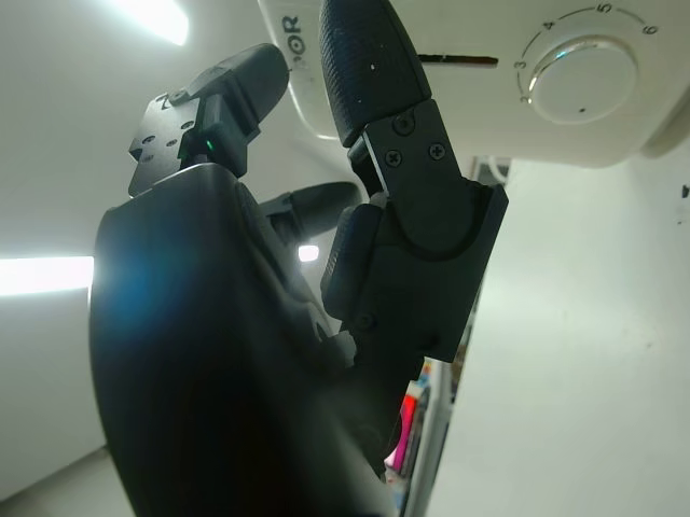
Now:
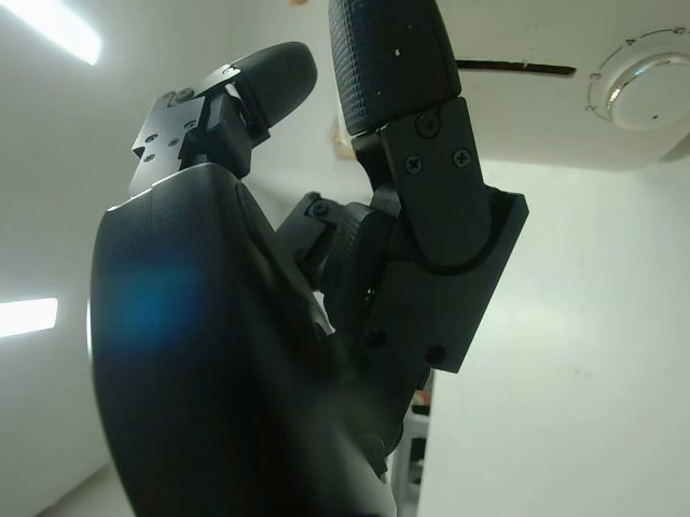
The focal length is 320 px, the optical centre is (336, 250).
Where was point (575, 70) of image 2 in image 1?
[497, 60]
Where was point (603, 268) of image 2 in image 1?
[587, 271]
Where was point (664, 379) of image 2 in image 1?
[607, 399]
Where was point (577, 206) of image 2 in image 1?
[582, 200]
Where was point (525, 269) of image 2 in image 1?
[537, 265]
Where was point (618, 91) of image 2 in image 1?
[535, 79]
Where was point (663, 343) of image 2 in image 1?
[614, 360]
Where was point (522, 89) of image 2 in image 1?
[450, 81]
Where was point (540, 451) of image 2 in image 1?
[516, 452]
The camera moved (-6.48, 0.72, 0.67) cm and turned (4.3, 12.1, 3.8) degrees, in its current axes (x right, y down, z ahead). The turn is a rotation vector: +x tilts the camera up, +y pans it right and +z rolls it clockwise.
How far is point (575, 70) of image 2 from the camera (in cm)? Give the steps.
Match in image 1: (497, 60)
Lens distortion: small
Corrected for the turn = (497, 60) rotated by (-4.3, -12.1, -3.8) degrees = (405, 96)
Shift in x = 405 - 575 = -170 px
Pixels from centre = 405 - 336 = 69 px
Depth = (focal length * move right - pixels from centre * move ahead) / shift = (320 * (-6.48) - 69 * 0.67) / (-170) = (-2073.6 - 46.23) / (-170) = -2119.83 / (-170) = 12.5 cm
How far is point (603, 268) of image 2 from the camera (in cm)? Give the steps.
Match in image 1: (587, 271)
Lens distortion: small
Corrected for the turn = (587, 271) rotated by (-4.3, -12.1, -3.8) degrees = (495, 279)
Shift in x = 495 - 603 = -108 px
Pixels from centre = 495 - 336 = 159 px
Depth = (focal length * move right - pixels from centre * move ahead) / shift = (320 * (-6.48) - 159 * 0.67) / (-108) = (-2073.6 - 106.53) / (-108) = -2180.13 / (-108) = 20.2 cm
